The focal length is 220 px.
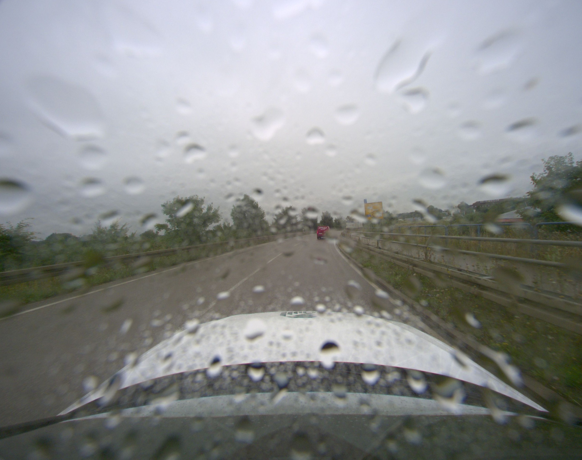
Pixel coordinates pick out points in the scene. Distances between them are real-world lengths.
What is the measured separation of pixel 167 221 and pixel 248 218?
1372cm

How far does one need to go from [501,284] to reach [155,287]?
24.4ft

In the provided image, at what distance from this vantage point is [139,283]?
21.1 feet

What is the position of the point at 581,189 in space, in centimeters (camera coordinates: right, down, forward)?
(1343, -180, 1022)

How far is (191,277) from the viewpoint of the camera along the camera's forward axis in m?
7.13

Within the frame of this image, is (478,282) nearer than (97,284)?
Yes

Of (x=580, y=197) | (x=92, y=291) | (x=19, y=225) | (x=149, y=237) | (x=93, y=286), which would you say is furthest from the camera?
(x=149, y=237)

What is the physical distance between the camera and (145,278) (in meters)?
7.08

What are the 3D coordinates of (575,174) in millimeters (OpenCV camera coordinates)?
(13857, -2628, 10759)

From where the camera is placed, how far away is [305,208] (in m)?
68.4

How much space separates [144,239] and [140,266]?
18.5 ft

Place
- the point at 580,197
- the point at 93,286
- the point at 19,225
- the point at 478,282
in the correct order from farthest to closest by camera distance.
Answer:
the point at 580,197 > the point at 19,225 > the point at 93,286 > the point at 478,282

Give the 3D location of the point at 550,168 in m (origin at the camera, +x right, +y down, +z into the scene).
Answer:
(13.61, -3.19, 11.63)

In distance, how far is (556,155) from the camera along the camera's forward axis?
11.3 m

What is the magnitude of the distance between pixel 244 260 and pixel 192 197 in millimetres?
10933

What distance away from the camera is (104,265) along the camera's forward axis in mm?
7042

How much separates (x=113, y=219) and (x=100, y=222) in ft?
2.20

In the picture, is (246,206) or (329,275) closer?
(329,275)

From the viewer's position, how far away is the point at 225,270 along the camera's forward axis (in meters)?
8.39

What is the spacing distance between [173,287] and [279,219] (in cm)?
4426

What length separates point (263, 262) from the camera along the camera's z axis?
33.1 feet

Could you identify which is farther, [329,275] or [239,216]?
[239,216]

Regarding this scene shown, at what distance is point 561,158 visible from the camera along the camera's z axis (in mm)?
11753
